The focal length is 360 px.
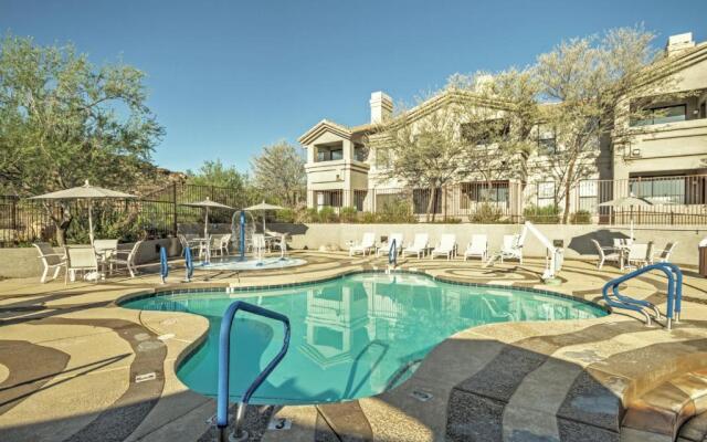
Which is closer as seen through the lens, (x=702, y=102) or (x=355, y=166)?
(x=702, y=102)

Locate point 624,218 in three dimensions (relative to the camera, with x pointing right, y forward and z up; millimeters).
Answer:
(11397, 15078, 116)

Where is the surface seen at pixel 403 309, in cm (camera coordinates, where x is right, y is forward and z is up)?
(109, 775, -192)

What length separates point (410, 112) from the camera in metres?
21.5

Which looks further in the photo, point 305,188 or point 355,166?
point 305,188

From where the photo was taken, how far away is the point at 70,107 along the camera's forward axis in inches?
475

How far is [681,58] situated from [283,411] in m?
23.1

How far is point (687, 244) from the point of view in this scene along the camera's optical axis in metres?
12.3

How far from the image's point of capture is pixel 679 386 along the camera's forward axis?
140 inches

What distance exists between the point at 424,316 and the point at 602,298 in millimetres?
3357

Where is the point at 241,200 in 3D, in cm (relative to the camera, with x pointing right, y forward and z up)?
(-610, 1953, 111)

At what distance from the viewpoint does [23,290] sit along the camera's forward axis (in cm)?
812

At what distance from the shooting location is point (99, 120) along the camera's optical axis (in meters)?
12.7

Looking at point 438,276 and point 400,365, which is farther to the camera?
point 438,276

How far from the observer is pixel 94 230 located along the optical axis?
12.2m

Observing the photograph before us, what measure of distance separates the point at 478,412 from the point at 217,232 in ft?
55.0

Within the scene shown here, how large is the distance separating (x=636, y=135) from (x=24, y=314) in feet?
75.7

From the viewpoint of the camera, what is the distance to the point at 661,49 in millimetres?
16766

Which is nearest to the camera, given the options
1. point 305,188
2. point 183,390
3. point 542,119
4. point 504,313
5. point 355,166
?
point 183,390

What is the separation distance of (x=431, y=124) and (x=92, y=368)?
19.6 meters

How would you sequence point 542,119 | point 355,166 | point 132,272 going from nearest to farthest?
1. point 132,272
2. point 542,119
3. point 355,166

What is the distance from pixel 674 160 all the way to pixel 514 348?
63.0 feet

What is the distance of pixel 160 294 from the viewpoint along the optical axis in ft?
26.8
